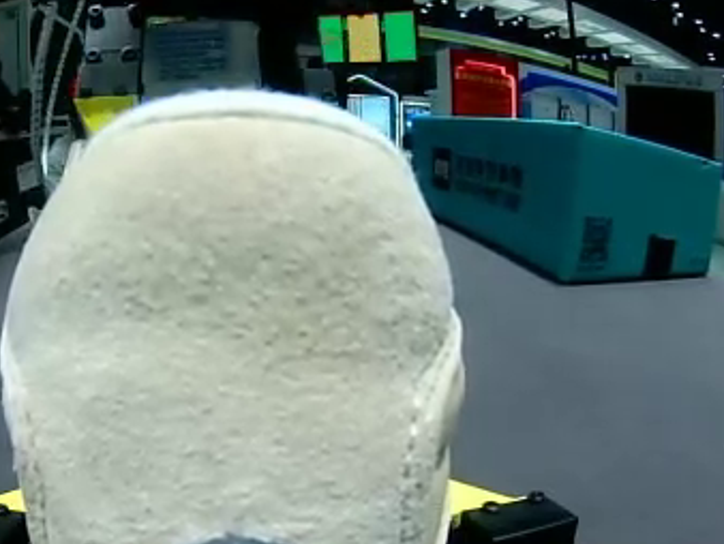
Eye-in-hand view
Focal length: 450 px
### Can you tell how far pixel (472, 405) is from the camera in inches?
8.2 inches

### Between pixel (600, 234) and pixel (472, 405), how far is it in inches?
10.5 inches

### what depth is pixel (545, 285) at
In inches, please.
15.2 inches

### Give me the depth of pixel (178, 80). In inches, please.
5.6 inches

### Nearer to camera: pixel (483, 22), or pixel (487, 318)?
pixel (487, 318)

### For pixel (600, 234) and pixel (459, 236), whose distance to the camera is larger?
pixel (459, 236)

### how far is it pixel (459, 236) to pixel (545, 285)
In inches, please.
6.6 inches

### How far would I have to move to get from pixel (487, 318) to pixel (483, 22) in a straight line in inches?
292.4 inches

